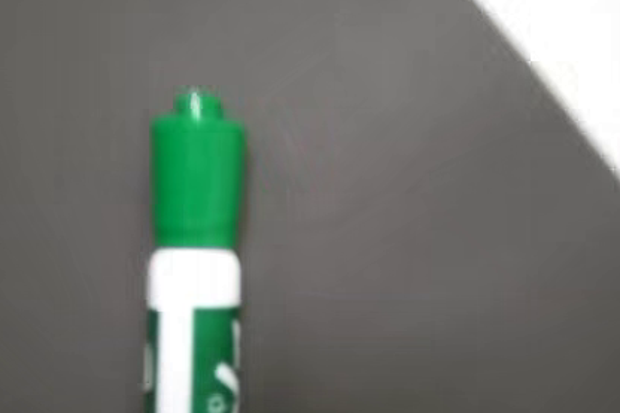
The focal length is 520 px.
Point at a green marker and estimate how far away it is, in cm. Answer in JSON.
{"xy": [195, 367], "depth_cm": 10.3}
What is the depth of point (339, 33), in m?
0.114
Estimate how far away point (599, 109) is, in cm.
11.0
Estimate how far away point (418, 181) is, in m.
0.115
